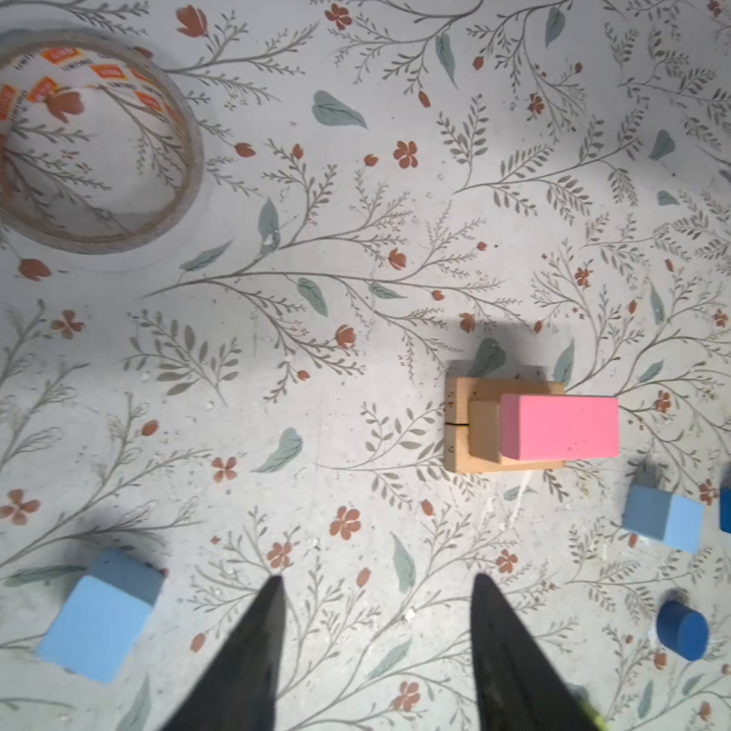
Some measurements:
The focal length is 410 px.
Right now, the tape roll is 22.5 centimeters from the gripper tips.
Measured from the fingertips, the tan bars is 14.5 centimeters away.
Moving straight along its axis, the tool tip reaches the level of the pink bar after 10.2 centimeters.
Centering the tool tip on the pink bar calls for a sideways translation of 8.9 centimeters right.
